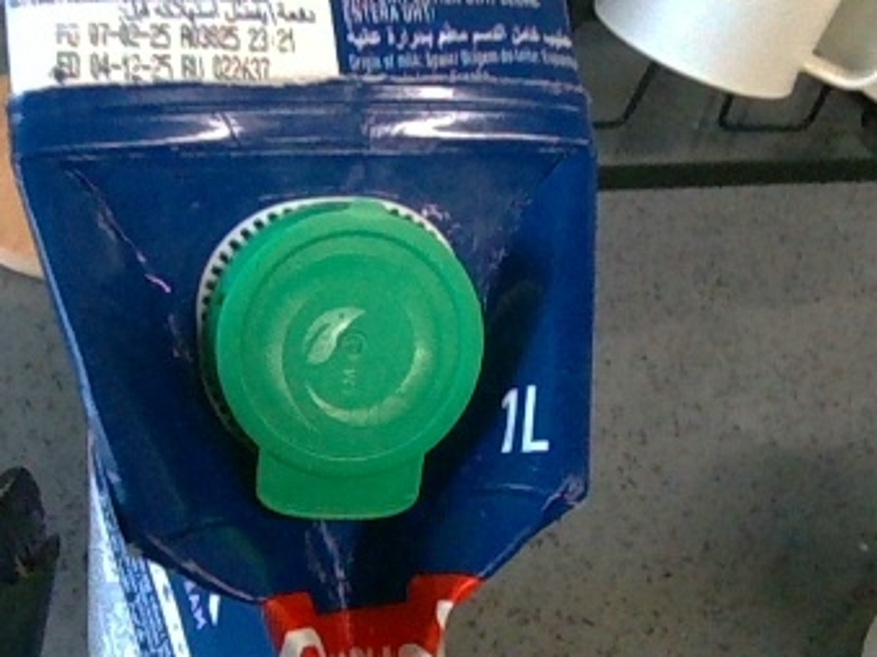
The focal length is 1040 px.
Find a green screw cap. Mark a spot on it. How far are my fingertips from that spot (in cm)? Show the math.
Where the fingertips would meet: pixel (458, 484), depth: about 10.2 cm
Green screw cap: pixel (342, 334), depth: about 10.8 cm
Ahead = object depth - fingertip depth = 10.8 - 10.2 = 0.6 cm
Right of the fingertips: about -1.1 cm
Down from the fingertips: about -1.4 cm
Total distance = sqrt(ahead^2 + right^2 + down^2) = sqrt(0.6^2 + (-1.1)^2 + (-1.4)^2) = 1.9 cm
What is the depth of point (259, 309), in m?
0.106
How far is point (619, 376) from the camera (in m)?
0.357
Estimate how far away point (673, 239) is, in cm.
41.4
